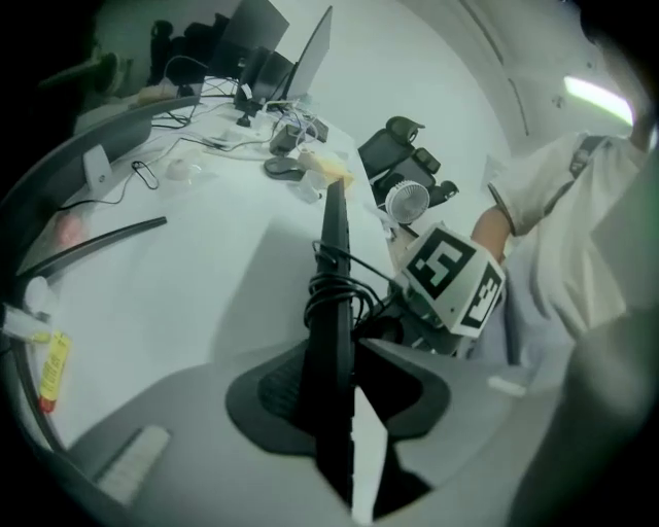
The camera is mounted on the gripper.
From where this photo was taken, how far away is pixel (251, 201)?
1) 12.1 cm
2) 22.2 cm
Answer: 2) 22.2 cm
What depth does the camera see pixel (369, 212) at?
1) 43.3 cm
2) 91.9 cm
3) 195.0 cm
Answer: 1) 43.3 cm
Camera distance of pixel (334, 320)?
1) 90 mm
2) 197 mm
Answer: 1) 90 mm
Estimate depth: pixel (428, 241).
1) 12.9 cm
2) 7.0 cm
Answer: 1) 12.9 cm
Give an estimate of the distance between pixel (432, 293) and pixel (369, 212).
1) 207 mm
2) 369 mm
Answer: 2) 369 mm
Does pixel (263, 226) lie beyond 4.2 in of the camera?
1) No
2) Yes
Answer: 2) Yes
